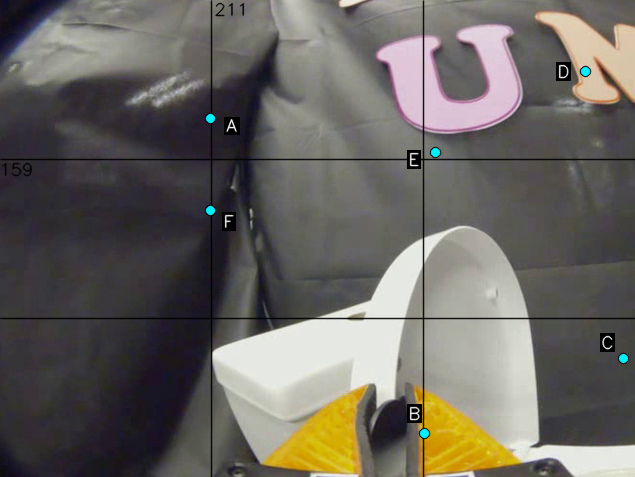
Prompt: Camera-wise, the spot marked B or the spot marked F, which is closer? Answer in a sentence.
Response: The spot marked B sits closer.

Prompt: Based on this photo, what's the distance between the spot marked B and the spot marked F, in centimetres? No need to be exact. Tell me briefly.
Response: Straight line: 55cm.

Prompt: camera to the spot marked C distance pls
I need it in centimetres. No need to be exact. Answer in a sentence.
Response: It's roughly 34cm from the lens.

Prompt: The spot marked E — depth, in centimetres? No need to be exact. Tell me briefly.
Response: Close to 54cm.

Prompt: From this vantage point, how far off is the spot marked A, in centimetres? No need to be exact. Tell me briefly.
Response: Depth: 56cm.

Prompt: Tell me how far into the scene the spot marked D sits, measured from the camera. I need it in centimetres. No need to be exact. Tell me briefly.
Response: Somewhere near 36cm.

